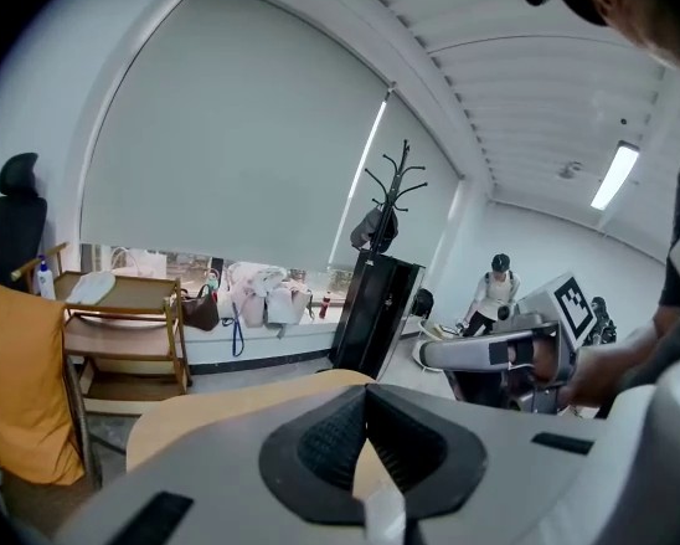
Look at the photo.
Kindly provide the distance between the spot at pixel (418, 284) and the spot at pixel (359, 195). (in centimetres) 86.9
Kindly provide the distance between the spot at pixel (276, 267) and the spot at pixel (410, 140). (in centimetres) 171.7
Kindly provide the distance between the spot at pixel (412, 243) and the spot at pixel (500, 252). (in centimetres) 190.6
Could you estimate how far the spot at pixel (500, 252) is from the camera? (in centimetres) 253.2
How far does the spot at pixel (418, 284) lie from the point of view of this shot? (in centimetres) 122.2
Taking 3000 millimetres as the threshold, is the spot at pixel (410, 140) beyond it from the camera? No.
